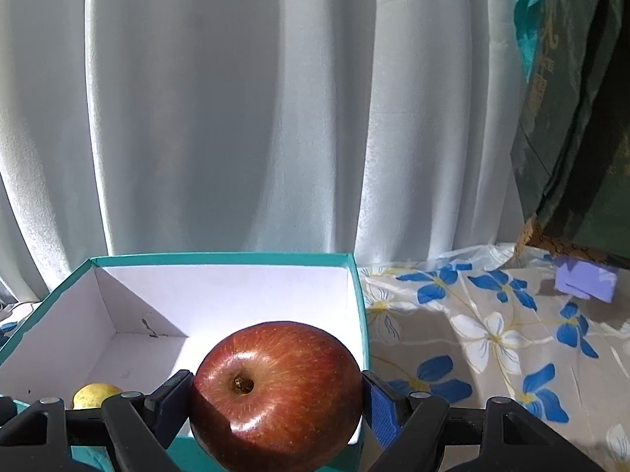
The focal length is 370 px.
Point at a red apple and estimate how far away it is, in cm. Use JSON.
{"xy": [275, 401], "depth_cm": 10.9}
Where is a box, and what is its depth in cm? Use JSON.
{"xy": [129, 321], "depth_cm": 42.1}
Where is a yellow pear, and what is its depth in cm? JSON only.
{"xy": [91, 394], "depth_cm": 27.3}
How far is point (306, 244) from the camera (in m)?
0.516
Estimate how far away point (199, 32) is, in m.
0.341
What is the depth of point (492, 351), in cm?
35.3
